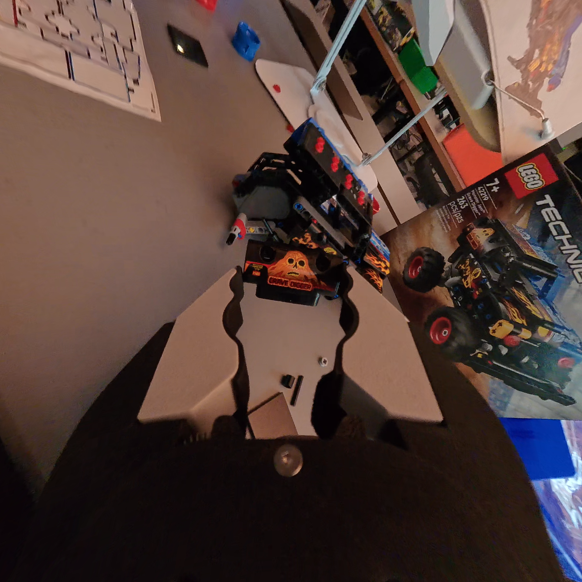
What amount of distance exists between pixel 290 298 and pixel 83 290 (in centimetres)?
11.1

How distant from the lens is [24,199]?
126 mm

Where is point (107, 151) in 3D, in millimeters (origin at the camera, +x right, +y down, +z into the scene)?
(-121, -92, 161)

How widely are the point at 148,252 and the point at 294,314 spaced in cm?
12.2

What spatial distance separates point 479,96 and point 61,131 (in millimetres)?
350

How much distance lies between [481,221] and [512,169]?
0.05 metres

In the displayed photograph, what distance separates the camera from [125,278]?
0.471 feet

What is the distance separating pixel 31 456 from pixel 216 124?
26.8 cm

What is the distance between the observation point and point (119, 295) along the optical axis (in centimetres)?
13.9

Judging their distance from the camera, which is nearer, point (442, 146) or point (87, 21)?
point (87, 21)

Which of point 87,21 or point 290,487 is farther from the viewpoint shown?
point 87,21

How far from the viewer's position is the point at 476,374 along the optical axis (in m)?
0.29

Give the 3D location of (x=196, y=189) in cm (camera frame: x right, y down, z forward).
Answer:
(-7.6, -8.1, 19.5)

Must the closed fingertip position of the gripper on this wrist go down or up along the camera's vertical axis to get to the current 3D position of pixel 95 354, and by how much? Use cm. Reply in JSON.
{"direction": "down", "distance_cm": 4.7}

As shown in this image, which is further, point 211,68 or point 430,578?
point 211,68

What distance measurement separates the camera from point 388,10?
140.1 cm

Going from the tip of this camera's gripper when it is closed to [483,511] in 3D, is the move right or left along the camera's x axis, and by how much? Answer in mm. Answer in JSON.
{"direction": "right", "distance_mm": 35}

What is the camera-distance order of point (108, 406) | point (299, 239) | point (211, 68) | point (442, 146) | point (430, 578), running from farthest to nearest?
1. point (442, 146)
2. point (211, 68)
3. point (299, 239)
4. point (108, 406)
5. point (430, 578)

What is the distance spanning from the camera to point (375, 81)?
1.65 meters

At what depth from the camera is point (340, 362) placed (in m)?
0.07

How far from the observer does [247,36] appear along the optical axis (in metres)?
0.29

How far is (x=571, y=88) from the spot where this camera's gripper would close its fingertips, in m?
0.35

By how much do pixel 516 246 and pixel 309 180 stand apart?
0.766ft

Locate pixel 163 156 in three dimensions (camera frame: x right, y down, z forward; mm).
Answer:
(-98, -103, 187)

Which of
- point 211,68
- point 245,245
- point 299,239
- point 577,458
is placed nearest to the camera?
point 299,239

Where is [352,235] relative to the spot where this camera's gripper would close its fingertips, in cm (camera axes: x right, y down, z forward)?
(5.0, -3.1, 4.8)

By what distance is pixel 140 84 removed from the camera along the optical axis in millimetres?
194
